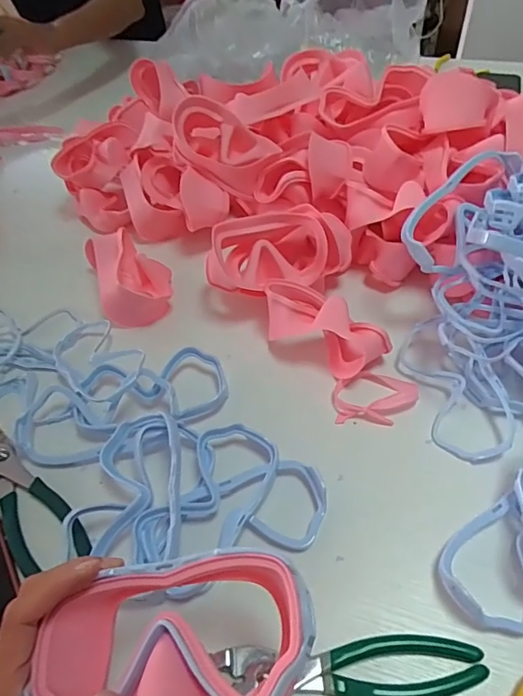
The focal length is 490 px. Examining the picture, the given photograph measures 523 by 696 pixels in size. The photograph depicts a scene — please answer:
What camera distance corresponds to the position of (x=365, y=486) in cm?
43.5

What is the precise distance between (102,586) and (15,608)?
0.044 m

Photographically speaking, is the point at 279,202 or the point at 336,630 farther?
the point at 279,202

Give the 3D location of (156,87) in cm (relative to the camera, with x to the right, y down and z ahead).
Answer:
(-17.5, -43.4, 81.7)

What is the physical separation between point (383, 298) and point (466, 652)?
36.3 cm

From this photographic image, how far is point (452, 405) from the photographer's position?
479mm

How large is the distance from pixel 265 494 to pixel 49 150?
30.30 inches

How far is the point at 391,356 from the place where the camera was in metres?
0.523

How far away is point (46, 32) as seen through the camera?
854 millimetres

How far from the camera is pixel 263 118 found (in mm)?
691

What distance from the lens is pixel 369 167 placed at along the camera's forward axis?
592 millimetres

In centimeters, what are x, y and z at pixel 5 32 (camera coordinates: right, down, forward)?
(-41.6, -51.1, 79.6)

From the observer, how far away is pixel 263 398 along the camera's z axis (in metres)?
0.504

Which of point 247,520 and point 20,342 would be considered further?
point 20,342

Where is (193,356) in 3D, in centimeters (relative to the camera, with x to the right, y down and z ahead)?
(-7.2, 0.9, 51.8)

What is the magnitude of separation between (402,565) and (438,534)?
4.3cm

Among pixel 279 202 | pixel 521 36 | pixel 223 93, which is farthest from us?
pixel 521 36

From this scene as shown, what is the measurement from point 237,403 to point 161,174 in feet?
1.215

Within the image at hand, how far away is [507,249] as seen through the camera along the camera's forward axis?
0.415 meters

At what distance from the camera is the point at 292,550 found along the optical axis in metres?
0.404

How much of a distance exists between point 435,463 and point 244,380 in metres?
0.204

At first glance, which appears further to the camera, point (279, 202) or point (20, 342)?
point (279, 202)

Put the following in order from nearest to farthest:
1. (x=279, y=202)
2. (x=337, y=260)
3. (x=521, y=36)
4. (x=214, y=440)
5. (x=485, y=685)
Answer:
(x=485, y=685), (x=214, y=440), (x=337, y=260), (x=279, y=202), (x=521, y=36)
